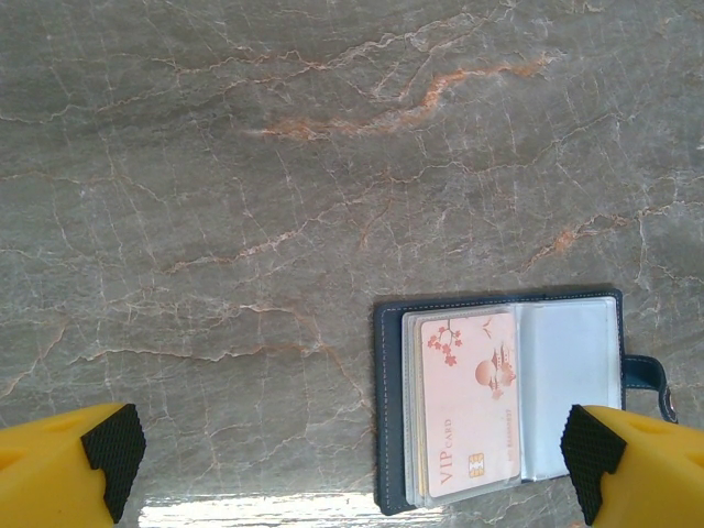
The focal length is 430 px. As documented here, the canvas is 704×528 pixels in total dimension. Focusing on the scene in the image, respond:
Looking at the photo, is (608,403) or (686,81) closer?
(608,403)

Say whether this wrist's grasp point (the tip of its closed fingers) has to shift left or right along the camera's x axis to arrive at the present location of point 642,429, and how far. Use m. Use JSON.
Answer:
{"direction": "right", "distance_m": 0.052}

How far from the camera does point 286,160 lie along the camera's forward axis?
0.656ft

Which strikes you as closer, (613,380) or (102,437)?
(102,437)

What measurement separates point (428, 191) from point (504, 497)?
0.172m

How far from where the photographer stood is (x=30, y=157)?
168 mm

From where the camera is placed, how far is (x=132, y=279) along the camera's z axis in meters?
0.180

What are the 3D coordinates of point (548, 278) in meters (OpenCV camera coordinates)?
(0.115, 0.008, 0.246)

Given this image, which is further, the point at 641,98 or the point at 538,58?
the point at 641,98

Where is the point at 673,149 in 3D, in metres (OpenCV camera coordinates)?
(0.212, -0.075, 0.278)

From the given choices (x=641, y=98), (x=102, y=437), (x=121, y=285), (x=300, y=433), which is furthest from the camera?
(x=641, y=98)

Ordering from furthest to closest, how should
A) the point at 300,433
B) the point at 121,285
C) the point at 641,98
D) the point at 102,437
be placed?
the point at 641,98, the point at 300,433, the point at 121,285, the point at 102,437

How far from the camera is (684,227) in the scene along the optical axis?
281mm

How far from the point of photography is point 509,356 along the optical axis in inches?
8.84

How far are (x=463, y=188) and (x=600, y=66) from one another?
0.125 metres

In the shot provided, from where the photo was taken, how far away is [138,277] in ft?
0.592

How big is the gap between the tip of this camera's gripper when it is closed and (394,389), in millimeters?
121

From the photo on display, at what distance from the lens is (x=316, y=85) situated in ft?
0.671

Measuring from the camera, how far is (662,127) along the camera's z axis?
0.275m

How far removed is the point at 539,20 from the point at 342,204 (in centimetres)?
16.2

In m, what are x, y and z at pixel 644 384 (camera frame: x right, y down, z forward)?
(0.178, 0.071, 0.256)

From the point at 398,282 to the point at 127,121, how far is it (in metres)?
0.141

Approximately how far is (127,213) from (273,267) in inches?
2.56

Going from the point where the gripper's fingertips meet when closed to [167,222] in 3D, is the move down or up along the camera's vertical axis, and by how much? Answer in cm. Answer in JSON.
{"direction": "up", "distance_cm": 5.3}

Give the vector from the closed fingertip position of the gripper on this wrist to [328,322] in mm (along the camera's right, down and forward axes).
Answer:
(-10, -7, 112)

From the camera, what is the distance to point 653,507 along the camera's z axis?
0.068 metres

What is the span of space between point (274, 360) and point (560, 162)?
195 millimetres
